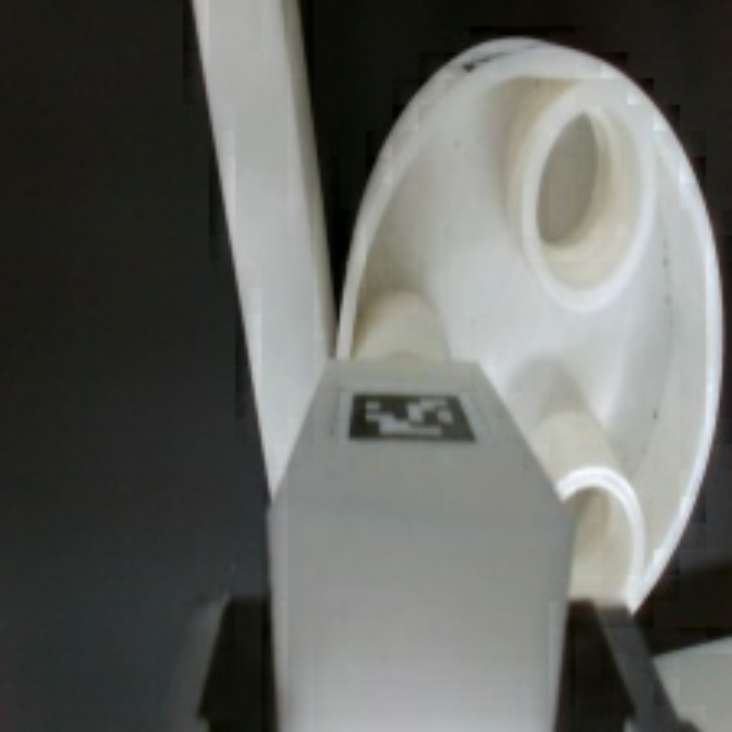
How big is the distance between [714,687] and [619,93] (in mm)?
124

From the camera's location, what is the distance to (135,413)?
0.170 metres

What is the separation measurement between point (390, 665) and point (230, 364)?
0.373ft

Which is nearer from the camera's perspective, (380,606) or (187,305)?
(380,606)

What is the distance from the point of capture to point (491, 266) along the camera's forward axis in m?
0.150

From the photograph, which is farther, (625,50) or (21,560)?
(21,560)

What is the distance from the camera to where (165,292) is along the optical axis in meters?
0.162

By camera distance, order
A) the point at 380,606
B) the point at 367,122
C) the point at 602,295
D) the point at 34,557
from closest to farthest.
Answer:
the point at 380,606, the point at 602,295, the point at 367,122, the point at 34,557

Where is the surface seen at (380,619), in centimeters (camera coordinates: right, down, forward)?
(0.1, 1.8, 6.5)

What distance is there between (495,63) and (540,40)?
1.21 inches

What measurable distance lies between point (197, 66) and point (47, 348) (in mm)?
72

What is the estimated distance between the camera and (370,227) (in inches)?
5.14

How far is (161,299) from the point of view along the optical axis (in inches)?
6.40

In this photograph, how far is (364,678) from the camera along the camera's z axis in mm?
65

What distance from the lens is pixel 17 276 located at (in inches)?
6.37

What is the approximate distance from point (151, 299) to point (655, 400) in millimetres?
156

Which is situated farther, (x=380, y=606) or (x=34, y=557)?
(x=34, y=557)

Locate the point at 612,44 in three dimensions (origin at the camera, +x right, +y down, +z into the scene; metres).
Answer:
(0.068, -0.050, 0.146)

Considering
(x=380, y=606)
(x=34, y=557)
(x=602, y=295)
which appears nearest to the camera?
(x=380, y=606)

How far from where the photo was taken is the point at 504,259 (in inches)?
5.90

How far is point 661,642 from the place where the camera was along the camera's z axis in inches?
7.19

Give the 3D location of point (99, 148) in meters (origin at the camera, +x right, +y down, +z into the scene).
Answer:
(-0.081, -0.035, 0.154)

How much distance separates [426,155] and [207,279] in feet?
0.233
